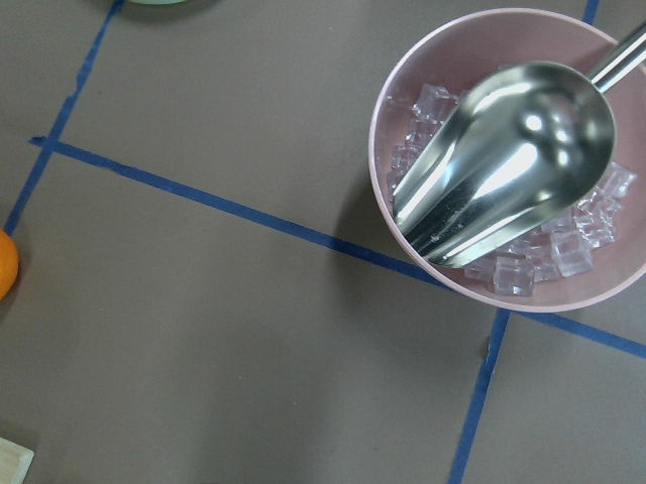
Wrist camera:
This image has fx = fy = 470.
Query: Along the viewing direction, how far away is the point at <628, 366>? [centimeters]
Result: around 36.5cm
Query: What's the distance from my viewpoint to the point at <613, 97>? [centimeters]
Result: around 33.3cm
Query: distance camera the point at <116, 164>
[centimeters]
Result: around 39.5cm
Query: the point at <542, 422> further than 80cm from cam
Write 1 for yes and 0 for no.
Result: 0
